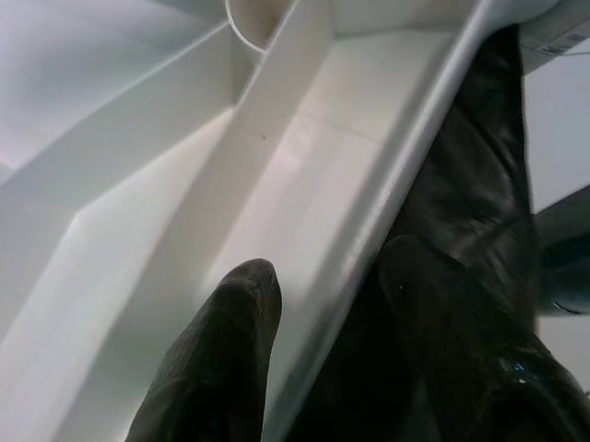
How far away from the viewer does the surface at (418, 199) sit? approx. 12.6 cm
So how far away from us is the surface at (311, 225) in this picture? approx. 13.3 cm
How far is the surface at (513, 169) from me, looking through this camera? approx. 12.0 cm
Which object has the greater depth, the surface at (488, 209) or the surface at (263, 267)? the surface at (488, 209)
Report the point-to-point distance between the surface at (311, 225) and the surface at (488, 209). approx. 5.8 cm
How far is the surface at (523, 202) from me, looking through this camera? approx. 11.7 cm
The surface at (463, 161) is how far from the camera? approx. 12.4 cm
